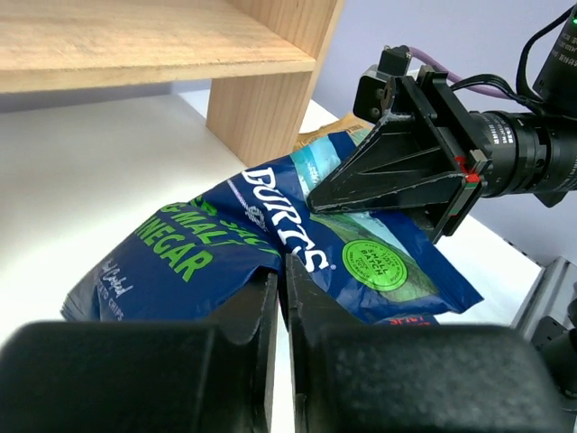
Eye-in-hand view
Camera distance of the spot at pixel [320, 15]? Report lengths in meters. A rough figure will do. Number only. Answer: 0.40
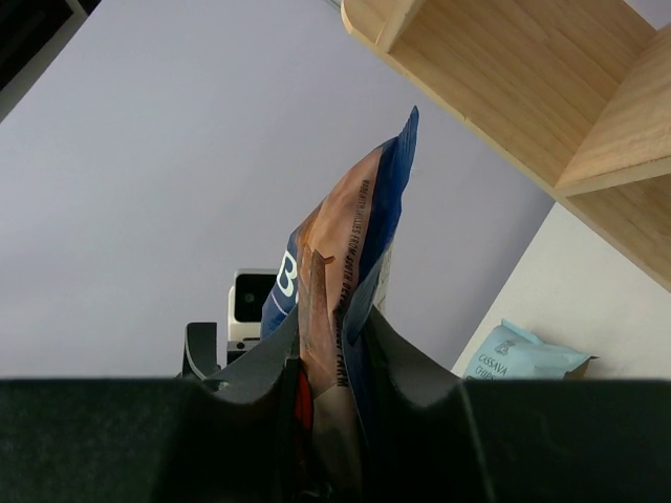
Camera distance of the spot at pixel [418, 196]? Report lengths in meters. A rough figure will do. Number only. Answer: 0.82
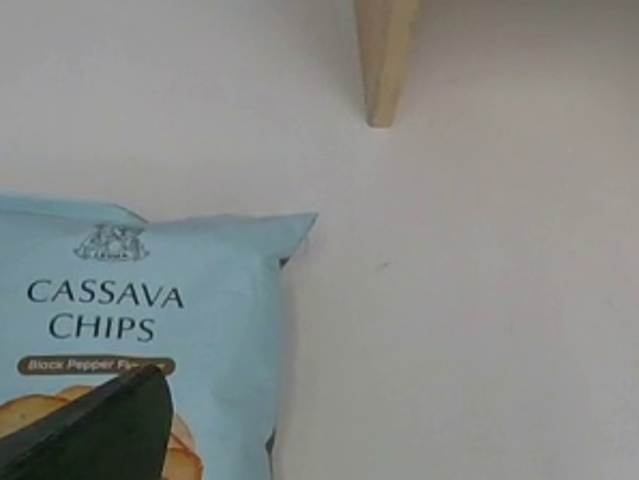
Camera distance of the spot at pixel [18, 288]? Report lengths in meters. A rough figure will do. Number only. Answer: 0.38
